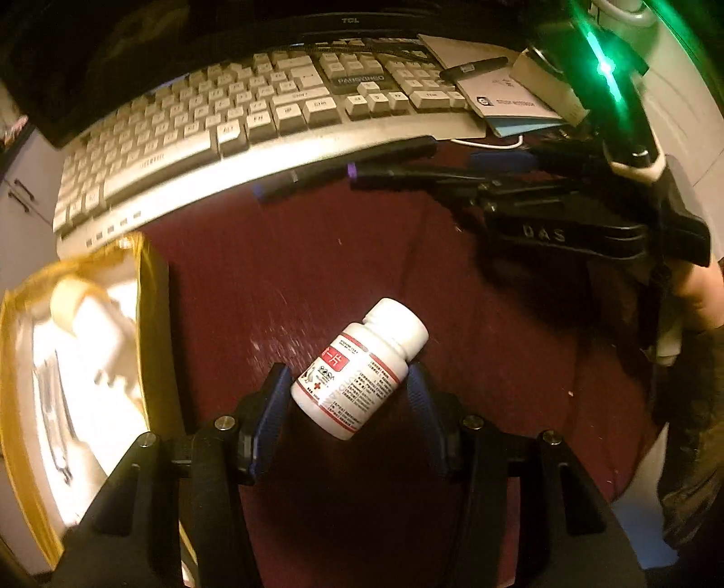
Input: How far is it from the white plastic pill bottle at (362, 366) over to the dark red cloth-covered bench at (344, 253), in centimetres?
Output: Around 8.3 centimetres.
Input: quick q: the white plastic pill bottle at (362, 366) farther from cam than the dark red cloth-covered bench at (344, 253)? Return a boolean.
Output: False
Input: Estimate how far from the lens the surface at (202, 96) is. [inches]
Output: Looks like 6.7 inches.
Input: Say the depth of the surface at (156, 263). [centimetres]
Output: Around 13.4 centimetres.
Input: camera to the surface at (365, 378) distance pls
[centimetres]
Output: I'd say 9.4 centimetres.
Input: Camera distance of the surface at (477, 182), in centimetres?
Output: Estimated at 14.6 centimetres.
